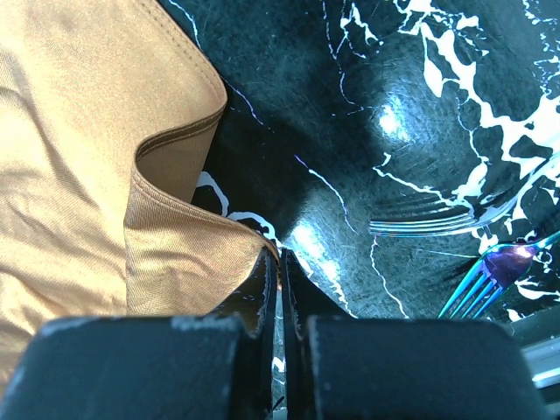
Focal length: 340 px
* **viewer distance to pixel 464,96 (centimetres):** 14.9
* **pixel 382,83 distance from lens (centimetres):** 15.3
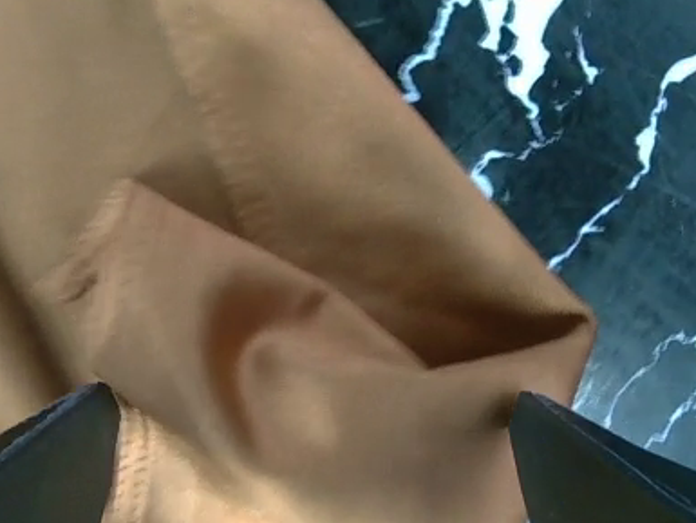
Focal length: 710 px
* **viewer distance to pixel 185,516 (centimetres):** 15.6
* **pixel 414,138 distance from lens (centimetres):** 14.9
